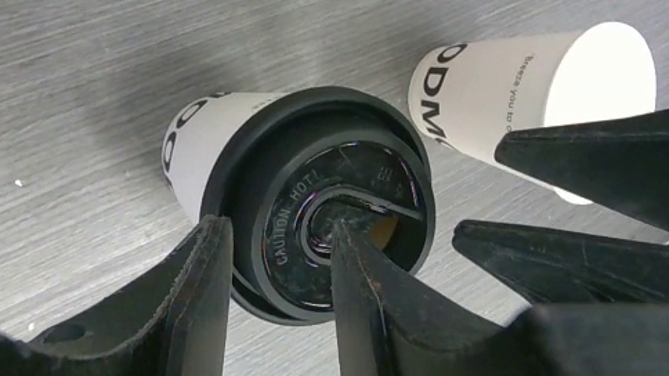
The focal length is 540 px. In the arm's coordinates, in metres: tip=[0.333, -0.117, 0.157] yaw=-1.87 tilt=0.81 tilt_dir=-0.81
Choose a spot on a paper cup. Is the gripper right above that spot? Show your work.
Paper cup: at (285, 165)
Where the gripper would land: (248, 209)
Offset right in the image ~ 0.010 m
Offset up in the image ~ 0.014 m
Image right, in the arm's axes = (cos(yaw), sin(yaw)) = (cos(-1.87), sin(-1.87)) = (-0.295, -0.956)
Image up, in the arm's axes = (-sin(yaw), cos(yaw)) = (0.956, -0.295)
Move = offset right * image right + offset up * image up = 0.010 * (-0.295, -0.956) + 0.014 * (0.956, -0.295) = (0.010, -0.014) m
New position = tip + move = (0.333, -0.117) + (0.010, -0.014) = (0.343, -0.131) m
Distance to move = sqrt(0.010**2 + (-0.014)**2) = 0.017 m
Lined up (within 0.02 m)? 0.017 < 0.02, so yes
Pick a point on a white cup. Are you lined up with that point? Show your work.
White cup: at (481, 90)
Where the gripper would land: (248, 209)
Offset right in the image ~ 0.155 m
Offset up in the image ~ 0.029 m
Image right, in the arm's axes = (cos(yaw), sin(yaw)) = (cos(-1.87), sin(-1.87)) = (-0.295, -0.956)
Image up, in the arm's axes = (-sin(yaw), cos(yaw)) = (0.956, -0.295)
Move = offset right * image right + offset up * image up = 0.155 * (-0.295, -0.956) + 0.029 * (0.956, -0.295) = (-0.018, -0.157) m
New position = tip + move = (0.333, -0.117) + (-0.018, -0.157) = (0.315, -0.274) m
Distance to move = sqrt((-0.018)**2 + (-0.157)**2) = 0.158 m
Lined up (within 0.02 m)? 0.158 >= 0.02, so no
